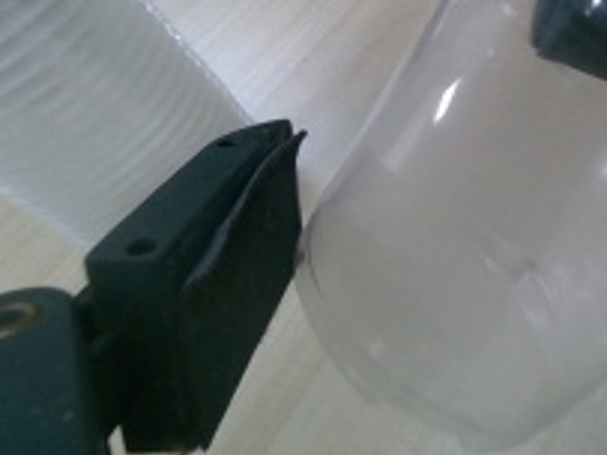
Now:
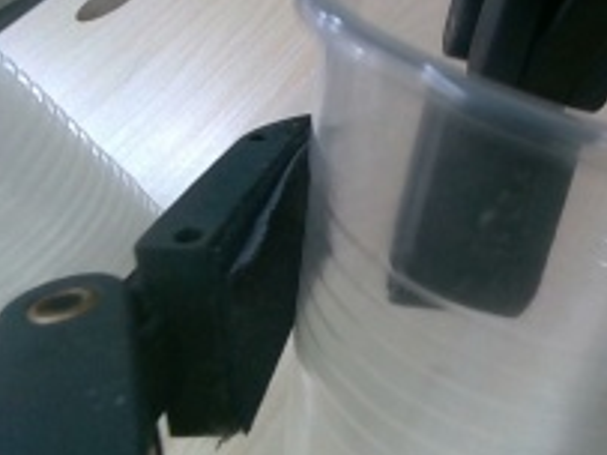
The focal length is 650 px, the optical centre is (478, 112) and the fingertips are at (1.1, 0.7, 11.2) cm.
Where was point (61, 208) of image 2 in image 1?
[159, 103]
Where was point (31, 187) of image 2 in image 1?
[133, 80]
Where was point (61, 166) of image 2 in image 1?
[159, 63]
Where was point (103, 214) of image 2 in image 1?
[196, 113]
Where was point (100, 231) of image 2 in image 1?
[193, 129]
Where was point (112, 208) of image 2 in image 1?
[204, 108]
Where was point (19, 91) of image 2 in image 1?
out of view
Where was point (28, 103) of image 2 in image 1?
[129, 0]
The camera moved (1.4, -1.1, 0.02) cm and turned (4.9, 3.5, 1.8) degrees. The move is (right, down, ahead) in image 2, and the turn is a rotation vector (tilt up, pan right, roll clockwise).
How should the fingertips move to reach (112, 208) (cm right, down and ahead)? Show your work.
In image 1: (204, 108)
Lens distortion: small
Corrected for the turn = (204, 108) rotated by (-4.9, -3.5, -1.8) degrees = (156, 174)
Parallax in x = 156 - 112 = 44 px
Pixels from centre = 156 - 478 = -322 px
Depth = (focal length * move right - pixels from centre * move ahead) / parallax = (650 * 1.4 - (-322) * 0.02) / 44 = (910 - (-6.44)) / 44 = 916.44 / 44 = 20.8 cm
Right of the camera = (x - centre x) * depth / focal length = (112 - 478) * 20.8 / 650 = -11.7 cm
Down from the camera = (y - centre y) * depth / focal length = (208 - 112) * 20.8 / 650 = 3.1 cm
From the fingertips = (right, down, depth) - fingertips = (-11.7, 3.1, 20.8) - (1.1, 0.7, 11.2) = (-12.8, 2.4, 9.6) cm
Between the fingers? no
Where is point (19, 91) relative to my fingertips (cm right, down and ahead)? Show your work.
In image 1: out of view, so can't triangulate
Estimated depth ≈ 18.2 cm
Right of the camera = (x - centre x) * depth / focal length = (19 - 478) * 18.2 / 650 = -12.9 cm
Down from the camera = (y - centre y) * depth / focal length = (91 - 112) * 18.2 / 650 = -0.6 cm
From the fingertips = (right, down, depth) - fingertips = (-12.9, -0.6, 18.2) - (1.1, 0.7, 11.2) = (-14.0, -1.3, 7.0) cm
Between the fingers? no
